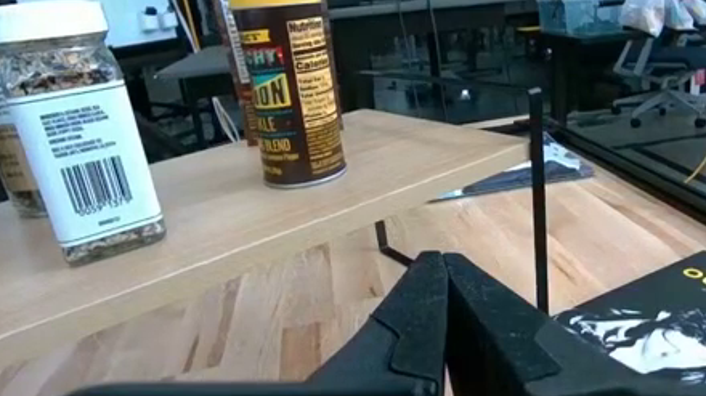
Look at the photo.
Now determine: the surface at column 178, row 181 or the jars at column 61, row 119, which is farther from the camera? -> the surface at column 178, row 181
Now determine: the surface at column 321, row 292 or the surface at column 685, row 363, which is farther from the camera? -> the surface at column 321, row 292
Now determine: the surface at column 58, row 310 or the surface at column 381, row 238, which is farther from the camera? -> the surface at column 381, row 238
Now determine: the surface at column 379, row 34 or the surface at column 36, row 231, which is farther from the camera? -> the surface at column 379, row 34
Distance between the surface at column 379, row 34 and the jars at column 61, row 119 please
No need to be exact. -> approximately 134 cm
Checking: how far is the surface at column 178, row 181 from the surface at column 321, row 292? No need to be exact. -> approximately 17 cm
